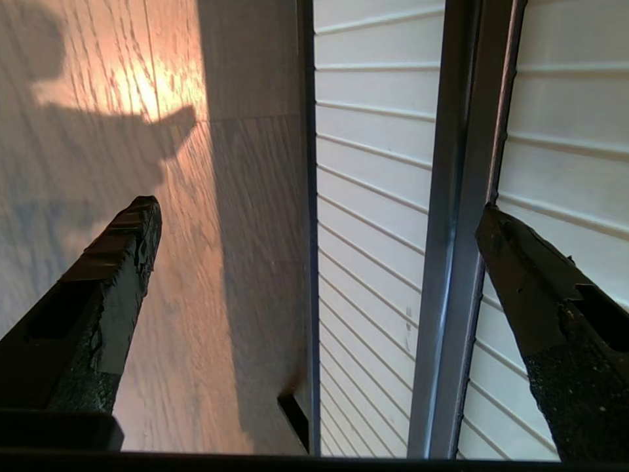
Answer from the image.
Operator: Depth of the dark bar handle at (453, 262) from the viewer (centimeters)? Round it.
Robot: Depth: 17 centimeters.
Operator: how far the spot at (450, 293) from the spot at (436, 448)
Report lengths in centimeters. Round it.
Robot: ~8 centimeters
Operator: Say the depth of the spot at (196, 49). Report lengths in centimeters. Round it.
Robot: Maybe 34 centimeters.
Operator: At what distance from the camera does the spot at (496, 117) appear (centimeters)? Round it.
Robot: Around 15 centimeters.
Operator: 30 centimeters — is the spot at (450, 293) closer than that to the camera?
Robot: yep
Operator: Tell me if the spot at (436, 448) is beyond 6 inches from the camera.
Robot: yep
